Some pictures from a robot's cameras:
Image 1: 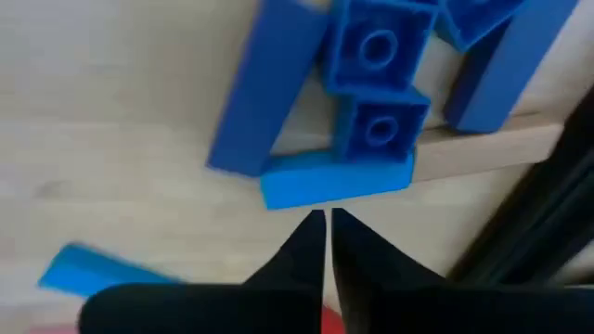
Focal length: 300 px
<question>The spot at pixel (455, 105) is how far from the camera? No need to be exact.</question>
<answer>approx. 140 millimeters</answer>
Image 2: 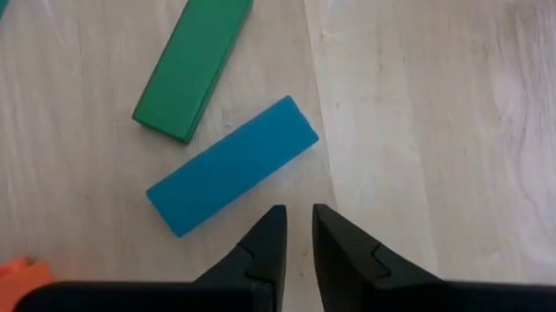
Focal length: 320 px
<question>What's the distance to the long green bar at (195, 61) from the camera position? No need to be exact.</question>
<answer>approx. 131 millimeters</answer>
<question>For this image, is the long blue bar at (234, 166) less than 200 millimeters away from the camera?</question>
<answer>yes</answer>
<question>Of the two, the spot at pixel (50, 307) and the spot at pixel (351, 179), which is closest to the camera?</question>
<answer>the spot at pixel (50, 307)</answer>
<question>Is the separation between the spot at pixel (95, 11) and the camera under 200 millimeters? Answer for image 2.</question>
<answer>yes</answer>
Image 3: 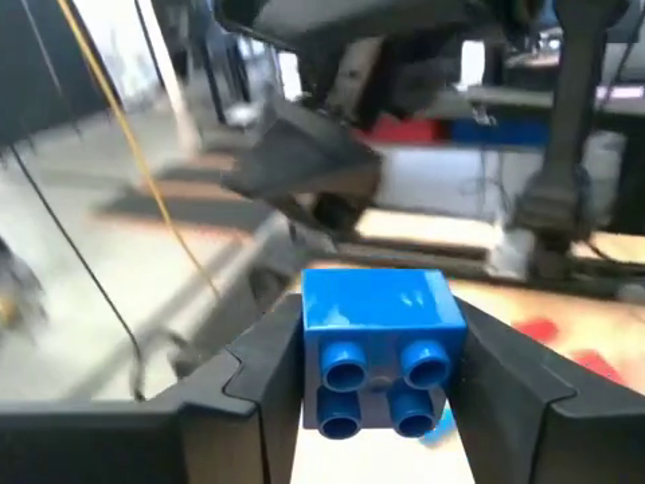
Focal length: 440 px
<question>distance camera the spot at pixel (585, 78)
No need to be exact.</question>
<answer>approx. 467 millimeters</answer>
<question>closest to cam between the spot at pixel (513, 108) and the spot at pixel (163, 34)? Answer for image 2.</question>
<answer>the spot at pixel (163, 34)</answer>
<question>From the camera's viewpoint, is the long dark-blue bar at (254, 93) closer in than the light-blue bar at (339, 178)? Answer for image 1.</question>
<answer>yes</answer>
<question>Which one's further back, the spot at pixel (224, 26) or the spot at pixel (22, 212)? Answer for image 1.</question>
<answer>the spot at pixel (22, 212)</answer>
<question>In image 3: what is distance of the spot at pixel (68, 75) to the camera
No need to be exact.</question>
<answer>approx. 3975 millimeters</answer>
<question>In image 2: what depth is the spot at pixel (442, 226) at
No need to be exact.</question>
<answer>approx. 156 millimeters</answer>
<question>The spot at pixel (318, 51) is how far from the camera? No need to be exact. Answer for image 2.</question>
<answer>approx. 154 millimeters</answer>
